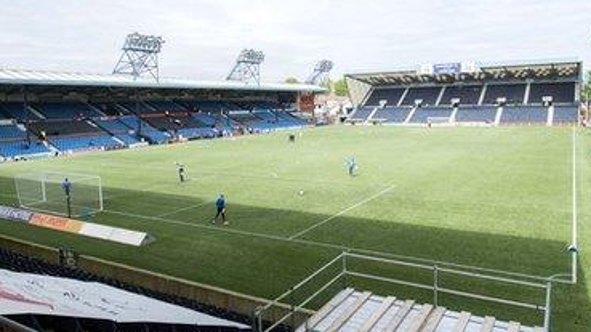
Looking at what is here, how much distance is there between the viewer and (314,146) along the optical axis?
1924 inches

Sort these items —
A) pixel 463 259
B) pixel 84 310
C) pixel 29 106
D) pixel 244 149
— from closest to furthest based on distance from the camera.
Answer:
pixel 84 310, pixel 463 259, pixel 244 149, pixel 29 106

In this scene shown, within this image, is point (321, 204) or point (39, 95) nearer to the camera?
point (321, 204)

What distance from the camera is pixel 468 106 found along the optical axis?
79.7 m

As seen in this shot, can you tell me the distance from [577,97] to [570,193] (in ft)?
190

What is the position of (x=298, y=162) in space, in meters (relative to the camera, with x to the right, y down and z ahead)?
(0.23, -0.28, 37.77)

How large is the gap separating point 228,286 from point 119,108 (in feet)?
187

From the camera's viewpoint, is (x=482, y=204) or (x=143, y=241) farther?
(x=482, y=204)

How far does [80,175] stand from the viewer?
111 feet

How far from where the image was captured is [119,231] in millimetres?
18223

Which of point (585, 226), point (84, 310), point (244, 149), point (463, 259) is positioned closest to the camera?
point (84, 310)

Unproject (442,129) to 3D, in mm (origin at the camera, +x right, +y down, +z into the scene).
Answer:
(19299, -4904, 66673)

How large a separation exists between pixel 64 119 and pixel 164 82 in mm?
12922

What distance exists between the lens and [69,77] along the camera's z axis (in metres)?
56.4

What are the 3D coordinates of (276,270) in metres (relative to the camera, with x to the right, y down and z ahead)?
(-0.57, 3.04, 15.18)

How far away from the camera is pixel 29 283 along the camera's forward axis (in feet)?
24.4

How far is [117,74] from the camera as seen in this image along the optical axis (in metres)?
71.8

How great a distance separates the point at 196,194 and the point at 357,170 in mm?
11056

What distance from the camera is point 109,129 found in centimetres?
5952

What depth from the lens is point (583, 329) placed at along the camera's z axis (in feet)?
36.2

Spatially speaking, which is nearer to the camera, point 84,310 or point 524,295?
point 84,310

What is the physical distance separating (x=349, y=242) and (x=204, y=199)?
33.1ft

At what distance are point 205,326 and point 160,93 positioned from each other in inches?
2596
